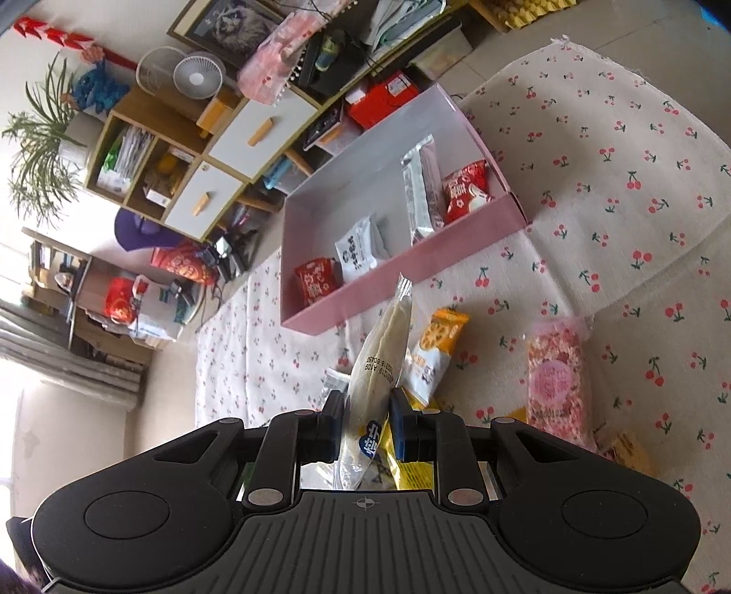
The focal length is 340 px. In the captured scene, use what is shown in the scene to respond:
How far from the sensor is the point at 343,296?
0.30m

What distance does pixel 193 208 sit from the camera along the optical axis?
116.3 cm

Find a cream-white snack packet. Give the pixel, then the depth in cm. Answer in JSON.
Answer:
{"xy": [381, 360], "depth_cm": 12.8}

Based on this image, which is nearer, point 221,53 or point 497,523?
point 497,523

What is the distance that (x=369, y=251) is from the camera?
322mm

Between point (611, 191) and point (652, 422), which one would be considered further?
point (611, 191)

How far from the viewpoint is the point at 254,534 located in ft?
0.15

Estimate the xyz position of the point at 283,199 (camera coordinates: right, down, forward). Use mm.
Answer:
(-343, -471, 1312)

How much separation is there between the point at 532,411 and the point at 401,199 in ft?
0.84

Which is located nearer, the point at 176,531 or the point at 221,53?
the point at 176,531

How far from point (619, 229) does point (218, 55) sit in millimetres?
1293

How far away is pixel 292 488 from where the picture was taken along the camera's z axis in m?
0.06

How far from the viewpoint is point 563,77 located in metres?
0.24

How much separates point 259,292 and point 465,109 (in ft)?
1.24

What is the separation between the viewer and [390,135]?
363 millimetres

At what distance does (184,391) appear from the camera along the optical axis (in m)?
1.56

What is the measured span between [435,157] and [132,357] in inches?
102.56

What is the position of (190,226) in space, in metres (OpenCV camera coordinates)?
(-0.726, -0.365, 1.236)
